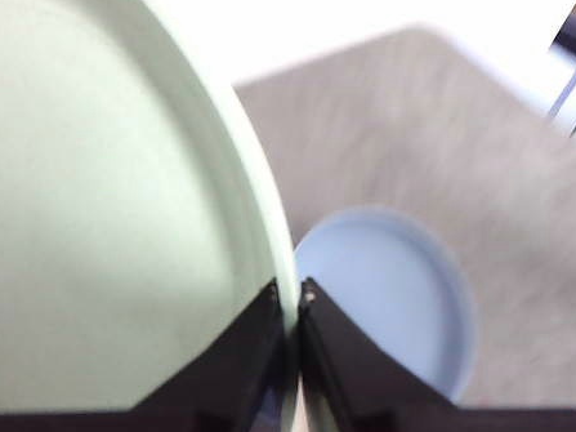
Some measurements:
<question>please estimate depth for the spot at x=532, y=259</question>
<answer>77 cm</answer>
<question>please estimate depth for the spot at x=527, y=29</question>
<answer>129 cm</answer>
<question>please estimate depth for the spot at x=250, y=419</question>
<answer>9 cm</answer>
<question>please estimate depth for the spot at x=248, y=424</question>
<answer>9 cm</answer>
